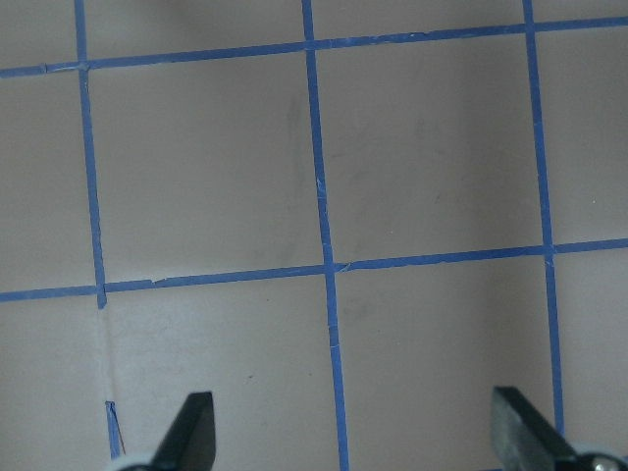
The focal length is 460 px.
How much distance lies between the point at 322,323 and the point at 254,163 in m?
0.187

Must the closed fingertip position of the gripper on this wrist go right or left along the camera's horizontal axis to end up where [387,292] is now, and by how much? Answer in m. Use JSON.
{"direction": "right", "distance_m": 0.065}

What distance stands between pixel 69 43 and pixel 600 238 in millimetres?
609

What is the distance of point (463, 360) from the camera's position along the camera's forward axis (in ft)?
1.626

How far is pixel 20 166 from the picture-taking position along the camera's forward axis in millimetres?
487

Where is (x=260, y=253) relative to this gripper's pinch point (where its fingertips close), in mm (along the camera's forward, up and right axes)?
(331, 38, -72)

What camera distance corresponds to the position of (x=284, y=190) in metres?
0.490

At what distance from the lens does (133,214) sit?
0.489 metres

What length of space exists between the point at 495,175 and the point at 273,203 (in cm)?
24.1

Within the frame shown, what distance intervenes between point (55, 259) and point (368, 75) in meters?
0.389

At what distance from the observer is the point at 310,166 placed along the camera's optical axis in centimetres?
48.9

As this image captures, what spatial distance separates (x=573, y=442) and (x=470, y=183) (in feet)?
1.007

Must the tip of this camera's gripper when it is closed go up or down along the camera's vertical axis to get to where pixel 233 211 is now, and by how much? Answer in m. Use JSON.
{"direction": "up", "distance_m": 0.084}

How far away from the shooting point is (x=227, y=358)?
493 mm

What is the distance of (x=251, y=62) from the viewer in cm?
48.6

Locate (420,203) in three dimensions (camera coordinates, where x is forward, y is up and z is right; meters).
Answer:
(0.492, 0.034, 0.112)

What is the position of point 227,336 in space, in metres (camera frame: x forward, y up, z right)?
(0.493, -0.108, -0.096)

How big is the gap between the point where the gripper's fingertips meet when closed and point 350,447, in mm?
380

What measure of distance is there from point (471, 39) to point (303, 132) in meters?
0.206

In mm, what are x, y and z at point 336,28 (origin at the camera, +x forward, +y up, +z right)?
(487, 221, 21)

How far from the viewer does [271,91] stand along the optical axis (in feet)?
1.599

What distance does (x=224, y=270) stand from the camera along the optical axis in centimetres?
49.1
